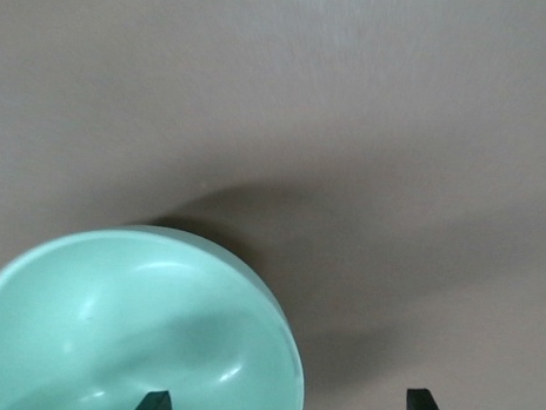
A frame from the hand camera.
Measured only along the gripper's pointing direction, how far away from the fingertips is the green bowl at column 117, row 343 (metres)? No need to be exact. 0.06
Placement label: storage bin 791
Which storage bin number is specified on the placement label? Storage bin 791
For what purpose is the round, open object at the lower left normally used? It is normally used for holding or serving food.
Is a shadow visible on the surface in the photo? Yes, a shadow is visible.
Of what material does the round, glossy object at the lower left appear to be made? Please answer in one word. Plastic
